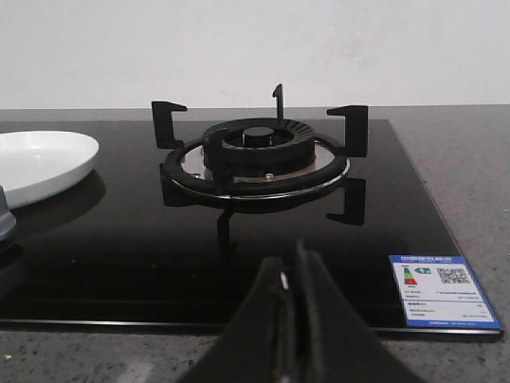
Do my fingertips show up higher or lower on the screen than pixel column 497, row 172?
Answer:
Lower.
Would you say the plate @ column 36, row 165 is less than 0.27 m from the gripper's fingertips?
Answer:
No.
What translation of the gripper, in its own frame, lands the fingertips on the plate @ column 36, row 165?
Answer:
0.251 m left, 0.095 m down and 0.338 m forward.
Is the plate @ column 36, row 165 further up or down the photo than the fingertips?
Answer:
Up.
